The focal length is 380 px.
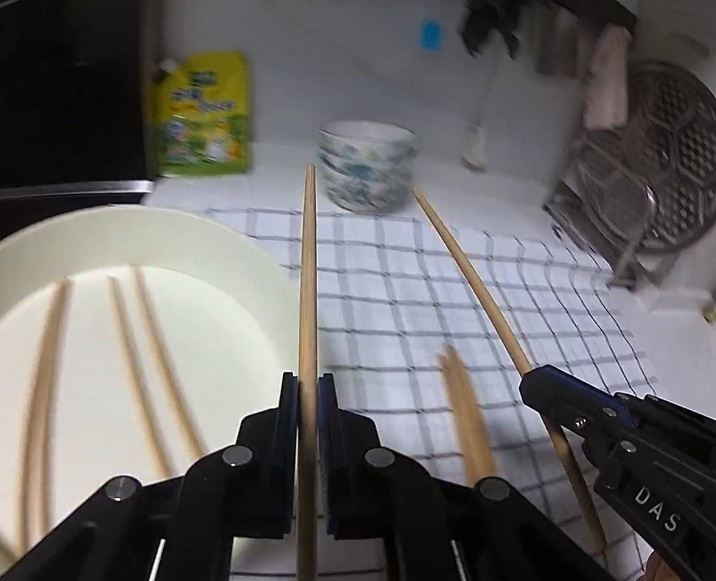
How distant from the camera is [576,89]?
488mm

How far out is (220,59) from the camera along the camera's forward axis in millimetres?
406

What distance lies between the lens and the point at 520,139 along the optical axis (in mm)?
556

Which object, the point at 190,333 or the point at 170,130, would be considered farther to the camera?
the point at 170,130

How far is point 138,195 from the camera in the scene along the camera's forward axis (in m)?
0.419

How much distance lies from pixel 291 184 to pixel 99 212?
0.959ft

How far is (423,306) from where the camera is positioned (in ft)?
1.204

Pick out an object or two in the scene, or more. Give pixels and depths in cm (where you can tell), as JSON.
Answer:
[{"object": "yellow-green pouch", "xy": [201, 117], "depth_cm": 43.4}, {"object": "steamer plate", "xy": [672, 156]}, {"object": "cream bowl", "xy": [198, 228], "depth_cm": 26.7}, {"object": "black appliance", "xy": [33, 95], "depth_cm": 29.5}, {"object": "wooden chopstick", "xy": [307, 273], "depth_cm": 15.6}]

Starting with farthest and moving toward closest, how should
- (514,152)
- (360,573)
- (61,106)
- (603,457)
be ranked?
(514,152)
(61,106)
(360,573)
(603,457)

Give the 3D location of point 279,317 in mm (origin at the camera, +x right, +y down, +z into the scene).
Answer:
(-53, 18, 248)

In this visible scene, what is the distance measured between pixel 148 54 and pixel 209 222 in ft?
0.914

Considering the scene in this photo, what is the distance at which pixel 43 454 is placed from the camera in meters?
0.152

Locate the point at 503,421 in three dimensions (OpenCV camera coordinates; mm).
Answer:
(126, 109, 285)

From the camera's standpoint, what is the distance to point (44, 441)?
0.516 feet

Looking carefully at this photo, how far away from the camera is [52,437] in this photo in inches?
6.44

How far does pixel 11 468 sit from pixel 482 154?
26.70 inches

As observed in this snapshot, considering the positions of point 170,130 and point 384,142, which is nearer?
point 384,142

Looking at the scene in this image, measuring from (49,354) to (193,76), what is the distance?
398mm
